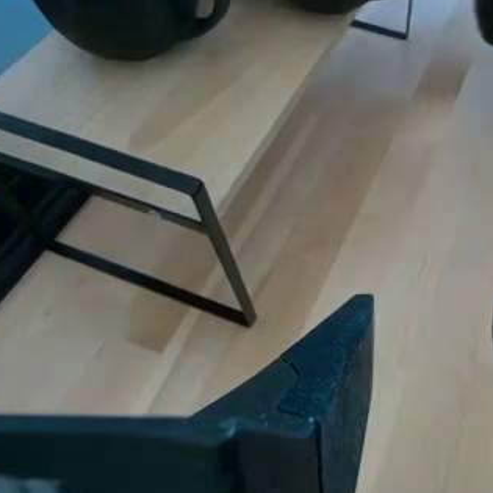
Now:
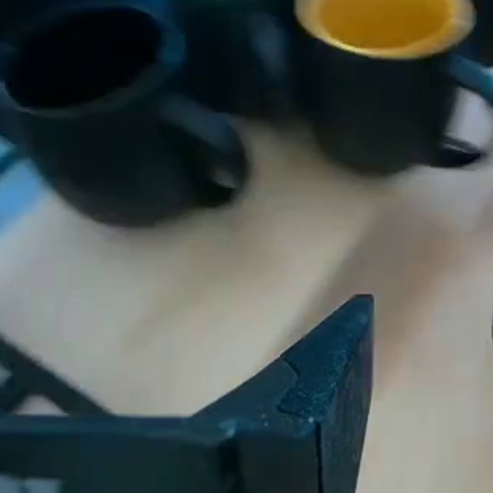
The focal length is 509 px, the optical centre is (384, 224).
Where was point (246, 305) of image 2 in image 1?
[235, 110]
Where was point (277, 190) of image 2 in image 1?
[246, 31]
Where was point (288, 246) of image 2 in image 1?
[263, 68]
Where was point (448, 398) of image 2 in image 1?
[412, 222]
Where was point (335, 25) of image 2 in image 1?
out of view
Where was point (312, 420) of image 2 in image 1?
on the gripper
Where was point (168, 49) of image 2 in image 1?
out of view
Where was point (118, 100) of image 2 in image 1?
out of view
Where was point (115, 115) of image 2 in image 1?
out of view
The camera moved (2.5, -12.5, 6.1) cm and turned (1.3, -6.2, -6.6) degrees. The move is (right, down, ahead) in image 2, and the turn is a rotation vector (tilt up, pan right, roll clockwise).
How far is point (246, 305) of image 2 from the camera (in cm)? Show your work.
Same point in image 1: (235, 110)
Lens distortion: small
Without the rotation = (235, 110) rotated by (-1.3, 6.2, 6.6) degrees = (307, 112)
Parallax in y = 112 - 305 = -193 px
Pixels from centre = 112 - 224 = -112 px
Depth = (focal length * move down - pixels from centre * move ahead) / parallax = (509 * (-12.5) - (-112) * 6.1) / (-193) = (-6362.5 - (-683.2)) / (-193) = -5679.3 / (-193) = 29.4 cm
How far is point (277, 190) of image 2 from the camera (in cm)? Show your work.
Same point in image 1: (246, 31)
Lens distortion: small
Without the rotation = (246, 31) rotated by (-1.3, 6.2, 6.6) degrees = (326, 37)
Parallax in y = 37 - 190 = -153 px
Pixels from centre = 37 - 224 = -187 px
Depth = (focal length * move down - pixels from centre * move ahead) / parallax = (509 * (-12.5) - (-187) * 6.1) / (-153) = (-6362.5 - (-1140.7)) / (-153) = -5221.8 / (-153) = 34.1 cm
